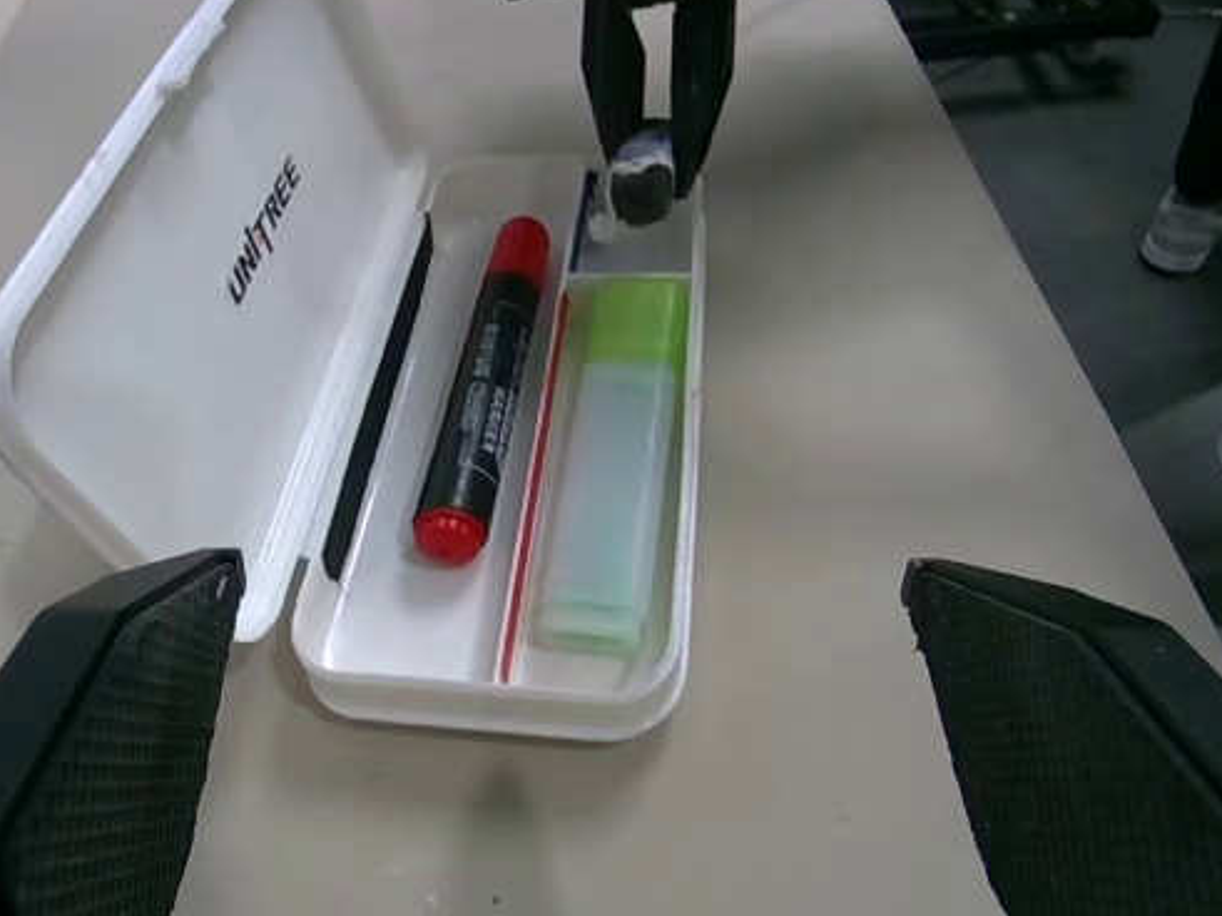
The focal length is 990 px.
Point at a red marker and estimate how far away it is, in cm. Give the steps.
Pixel: (476, 397)
Edges: (453, 384), (519, 400)
Size in the image = sqrt((519 - 453)**2 + (400 - 384)**2) = 68 px
Actual size ~ 1.8 cm
Distance from the camera = focal length * actual size / size in the image = 990 * 1.8 / 68 = 26.2 cm
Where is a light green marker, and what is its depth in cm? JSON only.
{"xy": [618, 461], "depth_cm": 25.1}
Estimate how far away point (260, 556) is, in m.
0.229
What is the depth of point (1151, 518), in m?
0.229
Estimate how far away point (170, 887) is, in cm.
8.2
